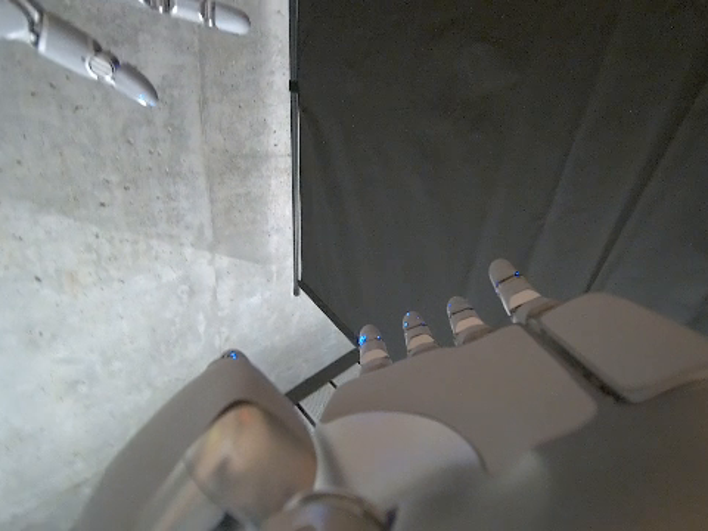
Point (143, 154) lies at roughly 75 centimetres from the camera.
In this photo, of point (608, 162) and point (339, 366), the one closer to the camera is point (608, 162).
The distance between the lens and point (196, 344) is 105 centimetres.
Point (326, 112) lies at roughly 77 centimetres from the camera.
